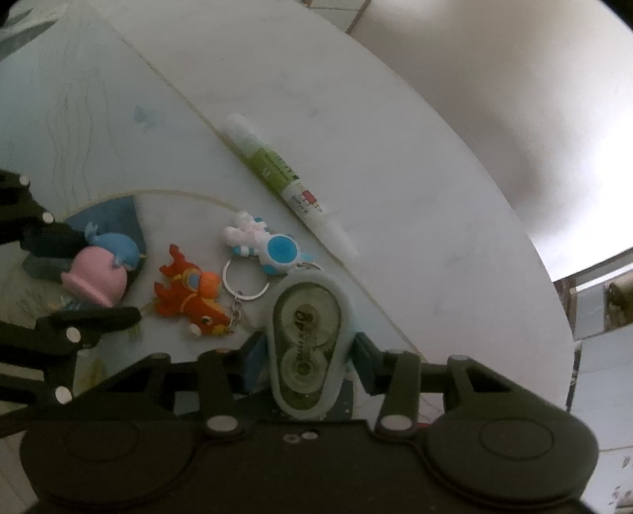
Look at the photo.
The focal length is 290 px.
Prompt: Give a pixel on a green label, and its distance along the optical axis in inches. If something is missing from the image, reply "null".
Response: (285, 178), 7.8 inches

Prompt: Give a pixel on the pale green correction tape dispenser, and its distance along the optical axis in inches. If something is missing from the image, reply "null".
Response: (307, 340), 5.1 inches

Prompt: Is the distance from the camera to the red creature keychain smaller than the distance from the camera to the surface at (213, 124)? Reply YES or NO. If something is missing from the image, reply "null".
Response: YES.

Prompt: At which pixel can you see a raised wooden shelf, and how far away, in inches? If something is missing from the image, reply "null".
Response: null

